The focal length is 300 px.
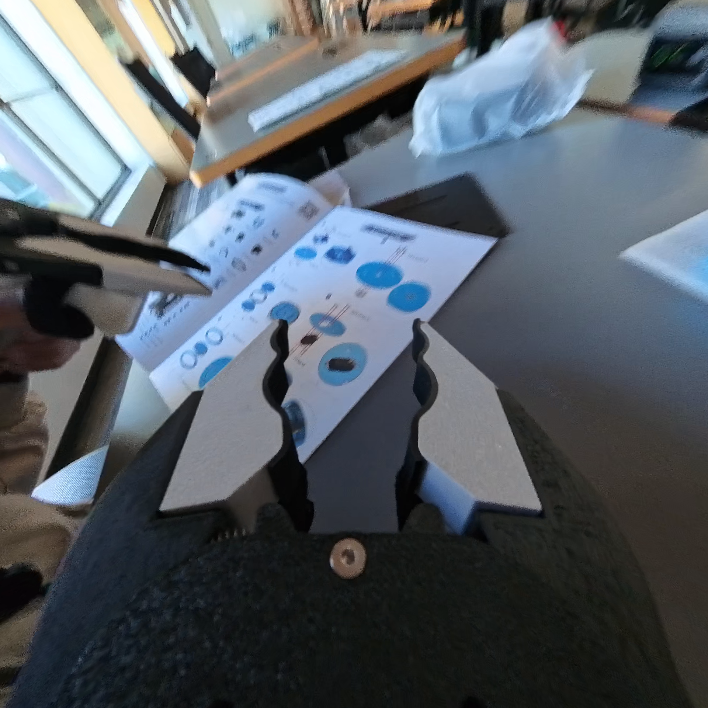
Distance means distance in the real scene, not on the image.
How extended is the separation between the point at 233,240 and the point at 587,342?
1.200 feet

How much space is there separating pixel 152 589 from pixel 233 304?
1.013ft

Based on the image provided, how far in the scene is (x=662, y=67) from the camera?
30.0cm

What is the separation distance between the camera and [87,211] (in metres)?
2.764

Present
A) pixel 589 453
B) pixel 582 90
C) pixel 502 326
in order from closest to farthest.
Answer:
pixel 589 453
pixel 502 326
pixel 582 90

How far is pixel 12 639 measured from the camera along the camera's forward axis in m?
0.180

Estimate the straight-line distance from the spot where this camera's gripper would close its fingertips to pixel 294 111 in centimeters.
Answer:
91.9

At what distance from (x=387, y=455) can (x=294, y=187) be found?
36.3 cm

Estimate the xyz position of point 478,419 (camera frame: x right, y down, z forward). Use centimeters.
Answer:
(3.4, 1.8, 8.1)

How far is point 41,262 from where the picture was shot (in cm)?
16.7

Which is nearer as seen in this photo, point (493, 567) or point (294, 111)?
point (493, 567)

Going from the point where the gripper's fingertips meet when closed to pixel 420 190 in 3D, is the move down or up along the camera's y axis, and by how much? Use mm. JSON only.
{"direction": "up", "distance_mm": 176}

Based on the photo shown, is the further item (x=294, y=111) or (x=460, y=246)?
(x=294, y=111)

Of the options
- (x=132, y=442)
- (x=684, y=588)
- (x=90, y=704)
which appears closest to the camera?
(x=90, y=704)

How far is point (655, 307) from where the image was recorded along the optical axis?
7.06 inches

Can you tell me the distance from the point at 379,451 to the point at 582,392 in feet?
0.391

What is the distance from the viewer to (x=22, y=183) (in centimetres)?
223.8

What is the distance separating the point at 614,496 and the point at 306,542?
0.510 feet

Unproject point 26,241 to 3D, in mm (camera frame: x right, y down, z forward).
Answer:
(-191, -66, 173)

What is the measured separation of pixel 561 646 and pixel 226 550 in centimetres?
5.1

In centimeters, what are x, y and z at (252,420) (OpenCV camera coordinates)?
(-2.8, 1.8, 8.1)

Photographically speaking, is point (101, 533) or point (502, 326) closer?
point (101, 533)

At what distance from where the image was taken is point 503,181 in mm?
305

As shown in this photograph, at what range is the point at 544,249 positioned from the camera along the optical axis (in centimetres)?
23.5

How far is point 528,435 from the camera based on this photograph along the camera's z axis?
0.251 ft

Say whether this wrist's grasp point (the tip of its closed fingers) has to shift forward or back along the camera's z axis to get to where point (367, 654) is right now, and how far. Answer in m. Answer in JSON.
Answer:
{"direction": "back", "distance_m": 0.112}

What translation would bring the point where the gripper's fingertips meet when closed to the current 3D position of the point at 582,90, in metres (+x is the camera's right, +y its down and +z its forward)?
(0.232, -0.251, 0.148)
